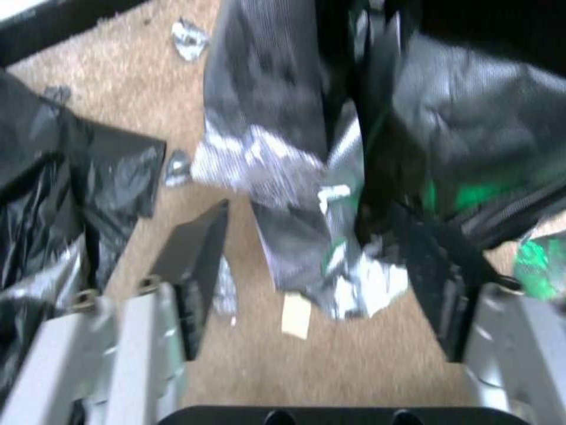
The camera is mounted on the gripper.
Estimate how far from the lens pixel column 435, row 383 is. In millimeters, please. 352
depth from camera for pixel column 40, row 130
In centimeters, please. 39.0
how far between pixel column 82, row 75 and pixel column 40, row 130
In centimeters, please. 9.7
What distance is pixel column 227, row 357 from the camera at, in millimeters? 363
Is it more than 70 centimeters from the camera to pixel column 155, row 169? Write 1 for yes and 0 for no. 0
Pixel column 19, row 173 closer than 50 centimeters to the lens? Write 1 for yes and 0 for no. 1
